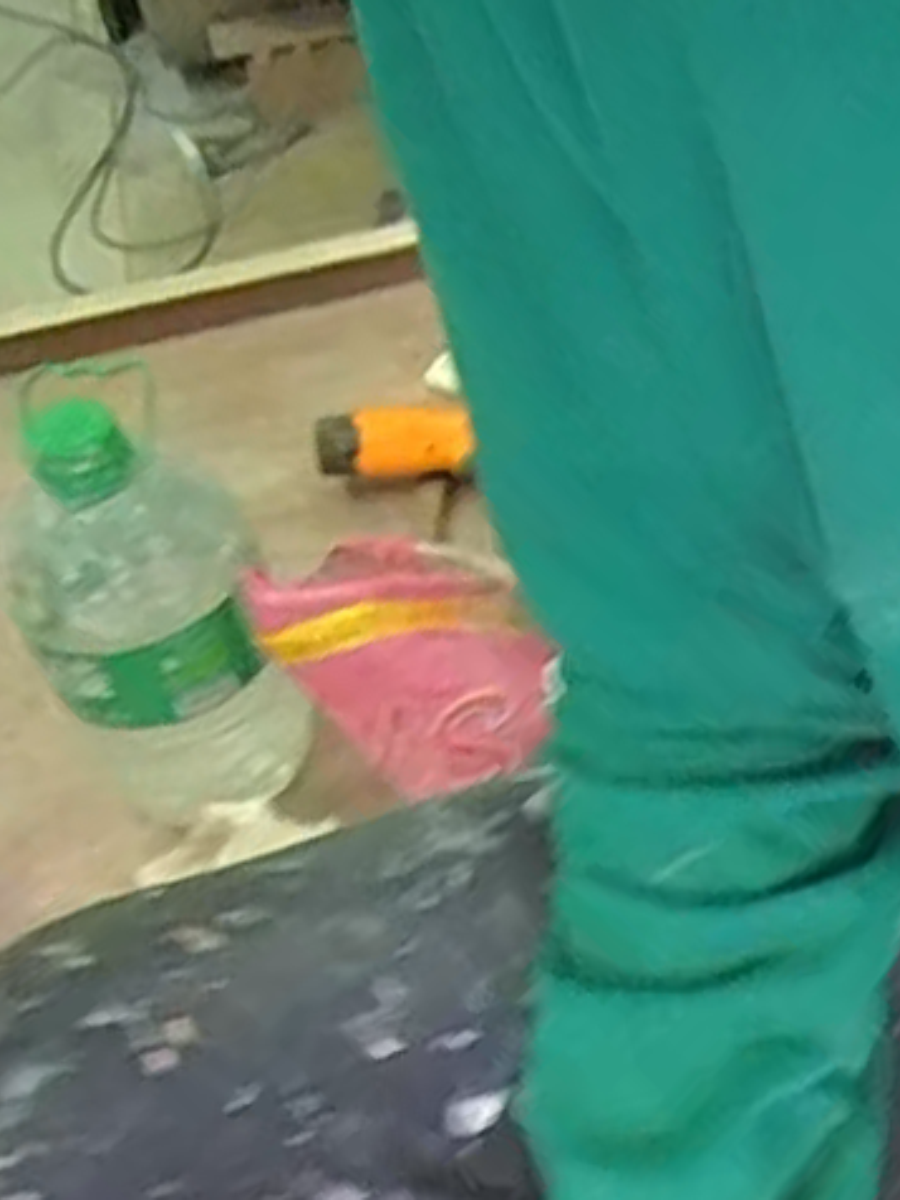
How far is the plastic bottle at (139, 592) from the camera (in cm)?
95.5
